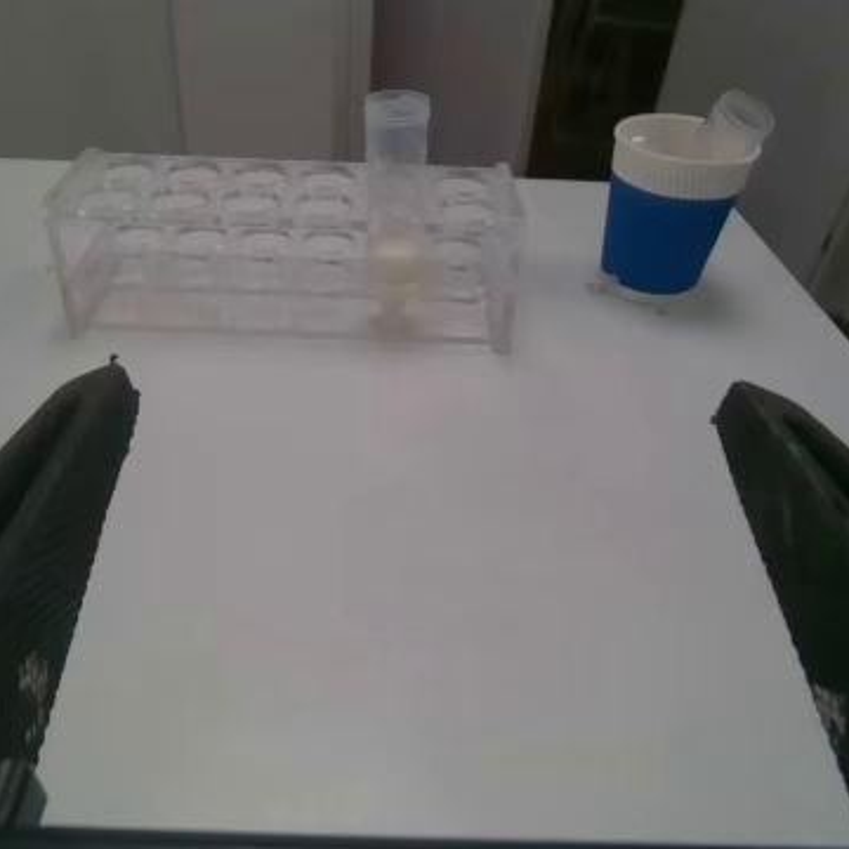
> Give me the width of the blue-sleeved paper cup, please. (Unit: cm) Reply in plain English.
That'd be about 6.3 centimeters.
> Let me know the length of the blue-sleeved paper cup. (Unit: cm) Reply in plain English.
My estimate is 10.2 centimeters.
